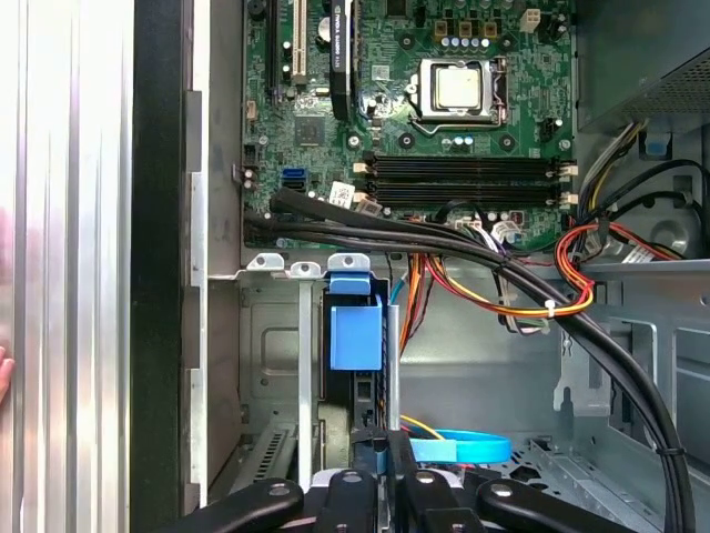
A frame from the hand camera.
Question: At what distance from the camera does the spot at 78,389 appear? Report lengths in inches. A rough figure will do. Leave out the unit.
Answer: 13

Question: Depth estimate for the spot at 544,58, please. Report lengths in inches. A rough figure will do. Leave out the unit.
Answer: 13

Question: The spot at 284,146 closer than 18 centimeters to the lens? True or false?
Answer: false

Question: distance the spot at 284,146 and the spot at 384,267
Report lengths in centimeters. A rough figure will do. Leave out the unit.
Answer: 12

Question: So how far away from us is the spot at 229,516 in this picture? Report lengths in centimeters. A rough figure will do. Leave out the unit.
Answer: 9

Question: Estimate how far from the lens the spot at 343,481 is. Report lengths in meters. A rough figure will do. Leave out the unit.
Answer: 0.11

